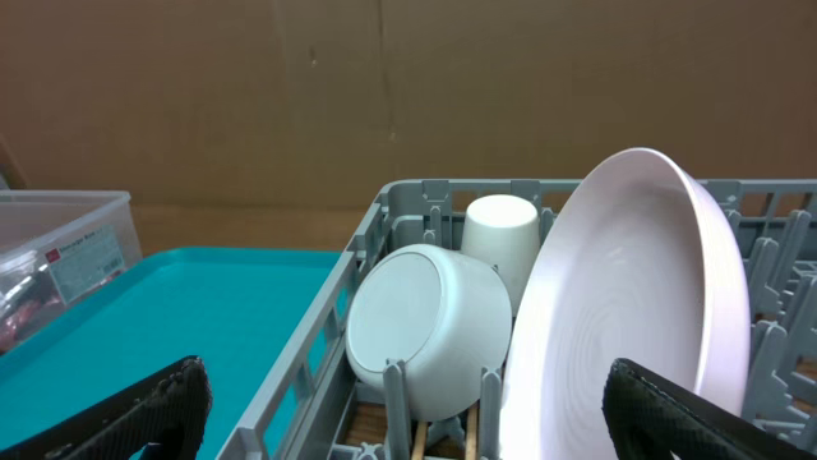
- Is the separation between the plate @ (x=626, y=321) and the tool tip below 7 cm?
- no
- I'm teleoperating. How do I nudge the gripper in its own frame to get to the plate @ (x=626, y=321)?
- 11.3 cm right, 6.0 cm down and 10.1 cm forward
